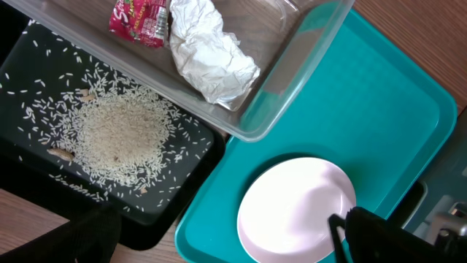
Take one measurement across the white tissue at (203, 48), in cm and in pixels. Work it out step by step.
True span: about 6.6 cm
Opposite edges: (177, 68), (226, 32)
Span in pixels = sqrt((226 - 177)^2 + (68 - 32)^2) = 61 px
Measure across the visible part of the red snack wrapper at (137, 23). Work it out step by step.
True span: about 5.9 cm
Opposite edges: (109, 23), (166, 23)
Span in pixels = 166 - 109 = 57 px
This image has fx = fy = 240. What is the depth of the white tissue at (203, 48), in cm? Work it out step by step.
Distance = focal length * true span / span in pixels = 240 * 6.6 / 61 = 26.0 cm
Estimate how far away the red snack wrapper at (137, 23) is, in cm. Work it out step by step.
Distance = focal length * true span / span in pixels = 240 * 5.9 / 57 = 24.8 cm
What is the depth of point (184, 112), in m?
0.306
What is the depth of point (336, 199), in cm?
38.1
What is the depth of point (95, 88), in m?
0.280
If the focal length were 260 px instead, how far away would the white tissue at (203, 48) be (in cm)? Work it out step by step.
Distance = focal length * true span / span in pixels = 260 * 6.6 / 61 = 28.1 cm
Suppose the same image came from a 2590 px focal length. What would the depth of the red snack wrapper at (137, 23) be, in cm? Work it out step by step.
Distance = focal length * true span / span in pixels = 2590 * 5.9 / 57 = 268.1 cm
